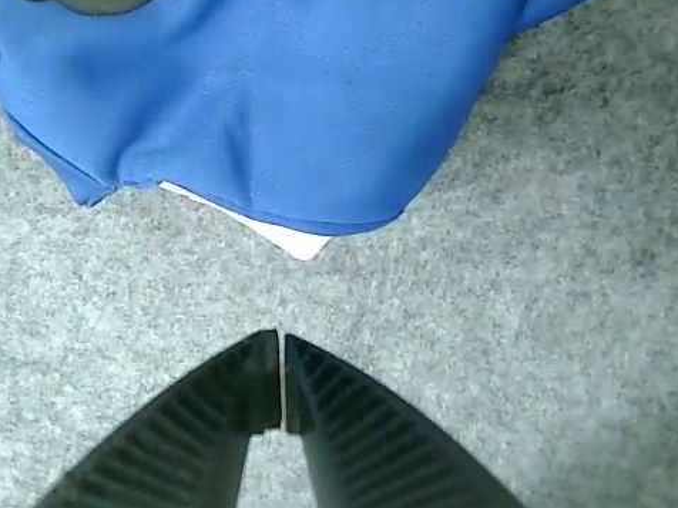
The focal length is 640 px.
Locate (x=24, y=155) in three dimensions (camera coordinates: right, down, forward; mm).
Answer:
(-113, -35, 227)

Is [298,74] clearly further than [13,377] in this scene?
No

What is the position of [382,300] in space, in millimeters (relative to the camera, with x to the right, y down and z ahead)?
(15, 17, 230)

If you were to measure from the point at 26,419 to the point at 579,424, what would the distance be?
208 mm

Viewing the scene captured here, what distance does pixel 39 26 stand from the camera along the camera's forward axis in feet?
0.53

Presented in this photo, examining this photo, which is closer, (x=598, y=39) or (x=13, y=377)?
(x=598, y=39)

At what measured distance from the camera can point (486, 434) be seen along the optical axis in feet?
0.77

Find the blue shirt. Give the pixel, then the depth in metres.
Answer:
[291,67], 0.178 metres

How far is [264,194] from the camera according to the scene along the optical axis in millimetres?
189

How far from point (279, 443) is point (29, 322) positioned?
4.15 inches

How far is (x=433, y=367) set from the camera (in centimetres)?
23.2

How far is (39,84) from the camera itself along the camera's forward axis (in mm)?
165

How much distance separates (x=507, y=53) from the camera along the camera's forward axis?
0.688ft

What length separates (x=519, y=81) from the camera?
0.693 feet

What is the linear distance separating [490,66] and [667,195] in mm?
84

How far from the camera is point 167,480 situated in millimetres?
90

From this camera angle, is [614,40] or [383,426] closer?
[383,426]

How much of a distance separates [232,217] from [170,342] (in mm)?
55
